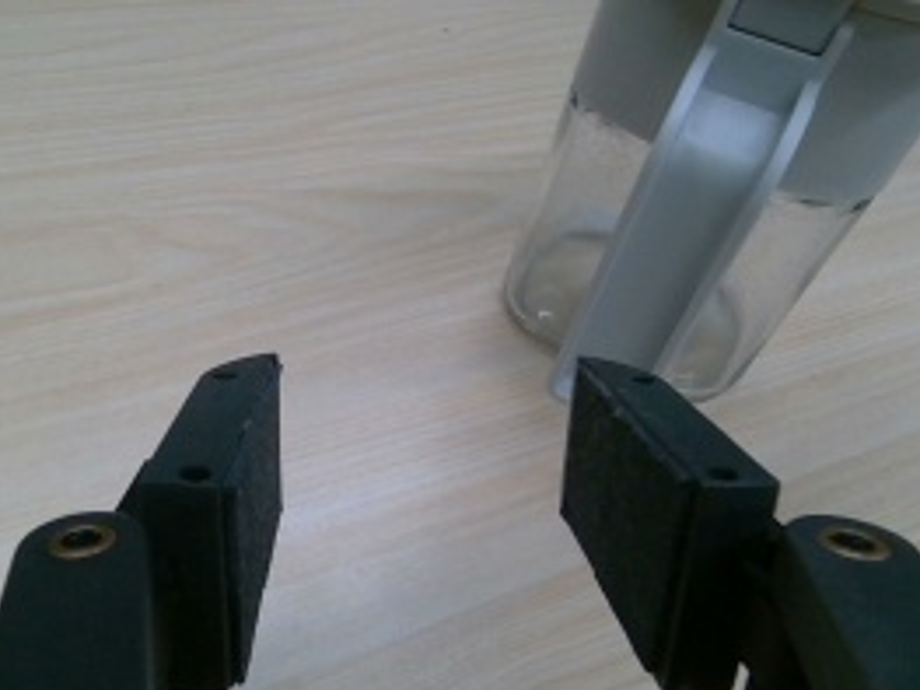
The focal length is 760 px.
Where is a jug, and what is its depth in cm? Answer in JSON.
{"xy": [757, 194], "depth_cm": 13.4}
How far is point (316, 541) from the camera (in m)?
0.171
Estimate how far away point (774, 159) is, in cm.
13.2
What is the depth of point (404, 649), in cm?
15.8
